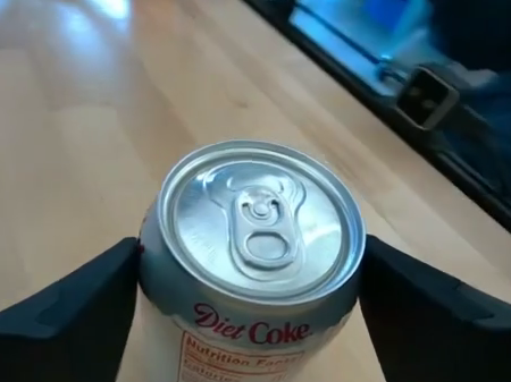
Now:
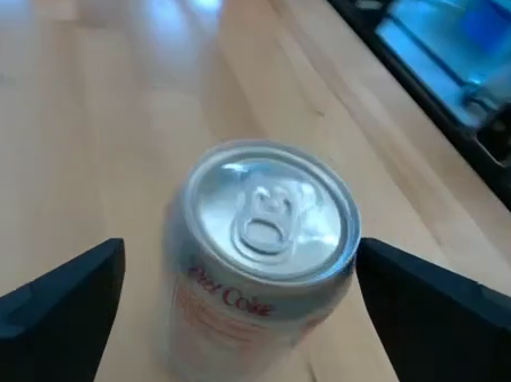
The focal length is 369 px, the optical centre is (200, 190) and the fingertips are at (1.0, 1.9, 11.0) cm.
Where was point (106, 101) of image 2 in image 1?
[12, 129]
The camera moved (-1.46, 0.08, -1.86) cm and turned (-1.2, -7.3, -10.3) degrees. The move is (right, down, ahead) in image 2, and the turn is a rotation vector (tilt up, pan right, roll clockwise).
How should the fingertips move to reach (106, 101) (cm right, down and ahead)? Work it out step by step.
Same point in image 1: (12, 129)
Lens distortion: small
Corrected for the turn = (12, 129) rotated by (1.2, 7.3, 10.3) degrees = (81, 97)
Disparity in x = 81 - 106 = -25 px
Pixels from centre = 81 - 200 = -119 px
Depth = (focal length * move right - pixels from centre * move ahead) / disparity = (369 * (-1.46) - (-119) * (-1.86)) / (-25) = (-538.74 - 221.34) / (-25) = -760.08 / (-25) = 30.4 cm
Right of the camera = (x - centre x) * depth / focal length = (106 - 200) * 30.4 / 369 = -7.7 cm
Down from the camera = (y - centre y) * depth / focal length = (101 - 190) * 30.4 / 369 = -7.3 cm
From the fingertips = (right, down, depth) - fingertips = (-7.7, -7.3, 30.4) - (1.0, 1.9, 11.0) = (-8.7, -9.2, 19.4) cm
Between the fingers? no
